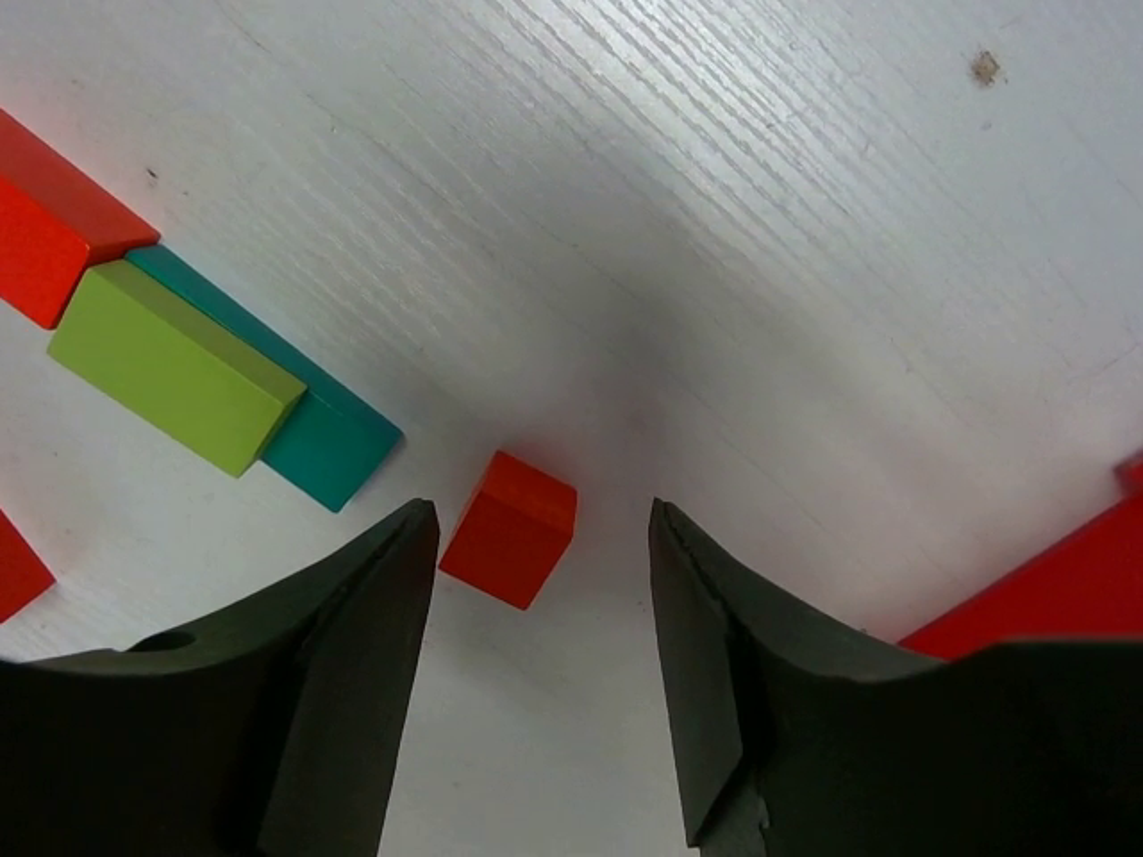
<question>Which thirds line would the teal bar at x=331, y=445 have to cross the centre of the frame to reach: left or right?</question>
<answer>right</answer>
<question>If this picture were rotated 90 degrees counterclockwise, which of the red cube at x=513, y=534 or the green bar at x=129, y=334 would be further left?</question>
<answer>the green bar</answer>
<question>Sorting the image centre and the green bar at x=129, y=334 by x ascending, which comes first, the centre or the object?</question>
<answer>the object</answer>
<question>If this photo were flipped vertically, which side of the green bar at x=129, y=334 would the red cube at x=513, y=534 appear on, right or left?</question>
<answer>right</answer>
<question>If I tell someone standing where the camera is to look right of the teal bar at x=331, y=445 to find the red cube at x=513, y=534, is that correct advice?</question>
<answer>yes</answer>
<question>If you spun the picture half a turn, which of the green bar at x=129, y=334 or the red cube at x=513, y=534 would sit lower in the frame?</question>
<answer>the green bar</answer>
